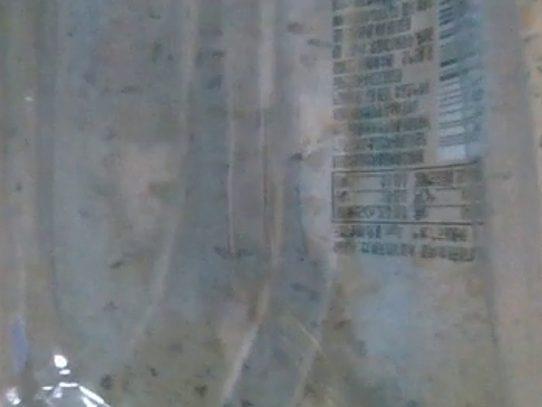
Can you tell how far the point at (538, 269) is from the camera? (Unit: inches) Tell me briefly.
4 inches, roughly.

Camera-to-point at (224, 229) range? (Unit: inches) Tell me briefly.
That's 4 inches.

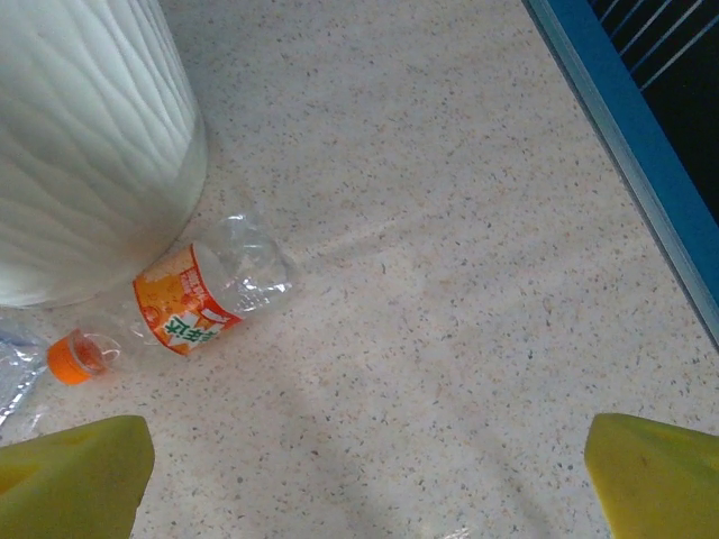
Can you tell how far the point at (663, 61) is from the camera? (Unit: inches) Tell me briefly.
13 inches, roughly.

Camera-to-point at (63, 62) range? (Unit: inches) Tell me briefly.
That's 6 inches.

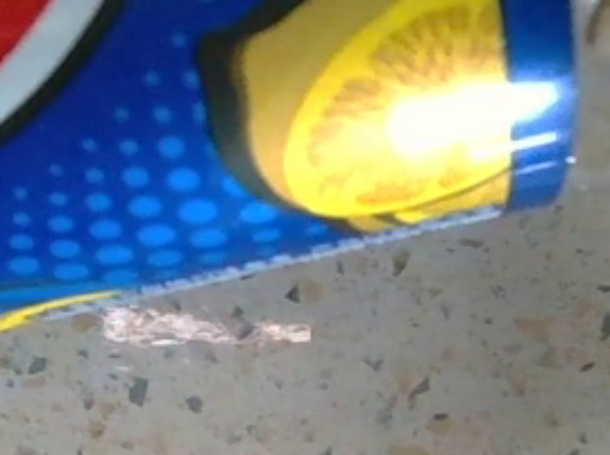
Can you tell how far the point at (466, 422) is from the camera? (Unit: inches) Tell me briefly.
5 inches, roughly.

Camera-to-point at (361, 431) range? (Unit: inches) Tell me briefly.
That's 5 inches.

